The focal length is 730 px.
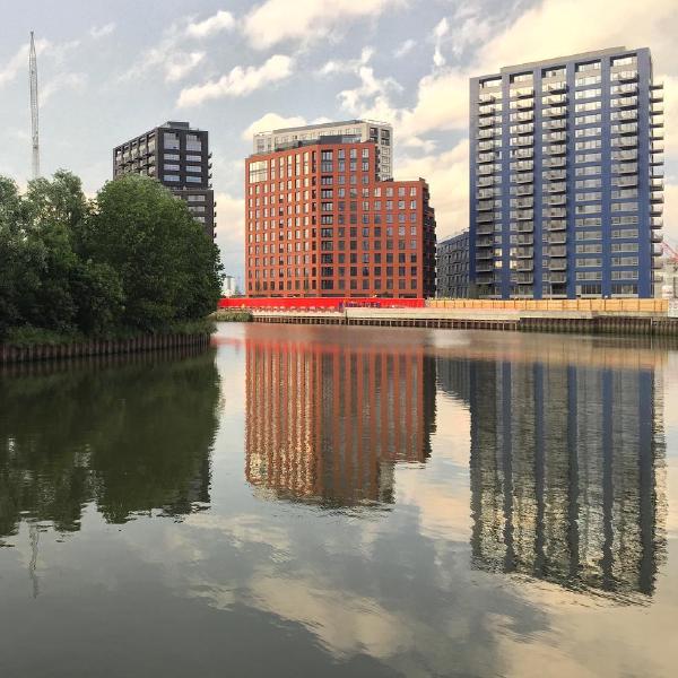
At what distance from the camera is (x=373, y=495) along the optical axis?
67.6ft

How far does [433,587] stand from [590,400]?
29.4 m

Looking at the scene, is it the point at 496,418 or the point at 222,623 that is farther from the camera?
the point at 496,418

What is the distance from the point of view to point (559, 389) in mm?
45906

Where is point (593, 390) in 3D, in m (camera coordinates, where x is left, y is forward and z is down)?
(-15.93, 45.38, 3.21)

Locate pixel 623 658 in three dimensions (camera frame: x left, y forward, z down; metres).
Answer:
(-4.40, 11.23, 4.94)

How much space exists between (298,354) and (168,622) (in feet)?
213

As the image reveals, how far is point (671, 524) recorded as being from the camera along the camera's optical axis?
18062 mm

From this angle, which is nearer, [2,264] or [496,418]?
[496,418]

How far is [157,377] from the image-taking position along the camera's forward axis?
178 ft

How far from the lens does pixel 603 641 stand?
11.7 meters

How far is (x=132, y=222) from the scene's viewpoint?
7906 centimetres

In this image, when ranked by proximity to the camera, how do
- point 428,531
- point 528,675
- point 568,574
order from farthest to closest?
point 428,531
point 568,574
point 528,675

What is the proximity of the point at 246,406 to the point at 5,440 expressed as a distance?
1319 cm

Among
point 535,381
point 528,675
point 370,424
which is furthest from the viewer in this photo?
point 535,381

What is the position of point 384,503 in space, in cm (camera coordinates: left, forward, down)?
(-124, 1973, 447)

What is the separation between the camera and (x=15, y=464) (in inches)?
958

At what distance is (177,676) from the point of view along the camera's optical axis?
423 inches

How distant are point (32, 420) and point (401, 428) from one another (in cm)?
1719

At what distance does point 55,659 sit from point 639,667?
8938mm

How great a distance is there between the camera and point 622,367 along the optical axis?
6256 cm

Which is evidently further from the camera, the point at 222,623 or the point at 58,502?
the point at 58,502

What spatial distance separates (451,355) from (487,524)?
59.5 meters
